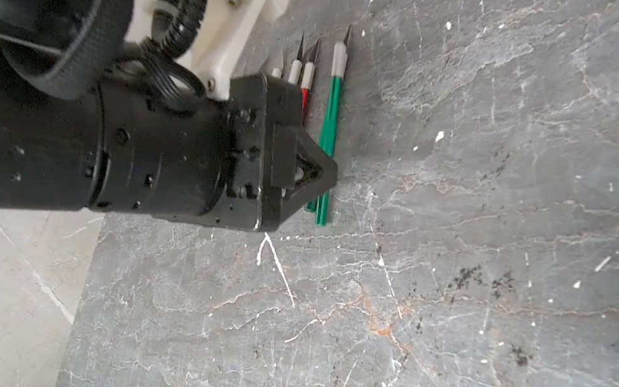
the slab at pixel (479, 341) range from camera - 20.1 cm
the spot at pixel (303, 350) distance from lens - 28.0 cm
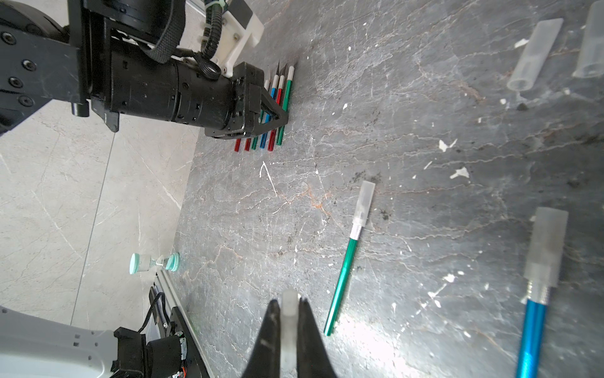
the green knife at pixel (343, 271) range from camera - 21.2 cm
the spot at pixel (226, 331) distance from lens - 35.0 cm
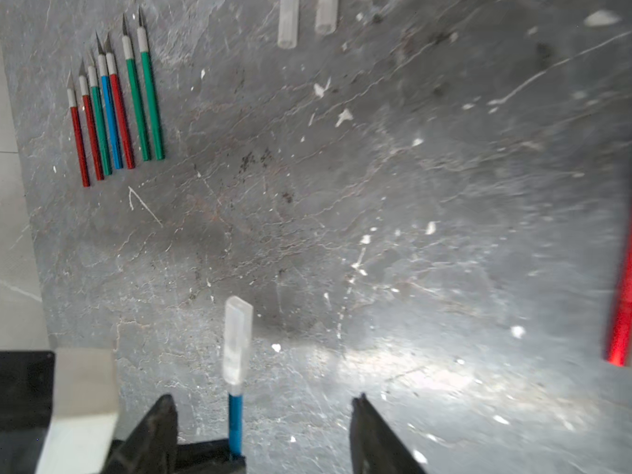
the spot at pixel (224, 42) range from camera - 23.4 cm
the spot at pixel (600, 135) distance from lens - 15.4 cm
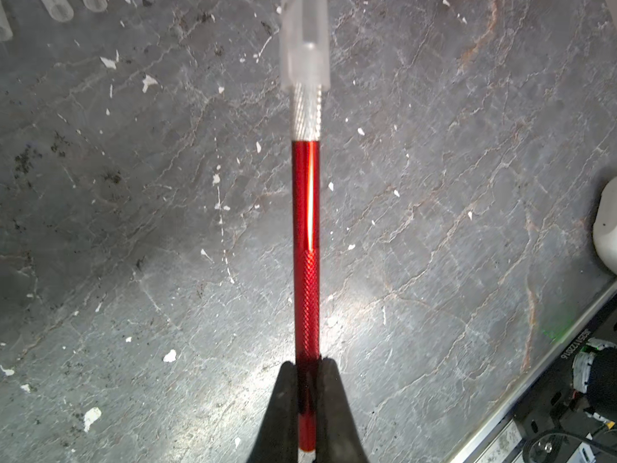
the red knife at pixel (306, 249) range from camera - 7.9 cm
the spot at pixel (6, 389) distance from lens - 16.5 cm
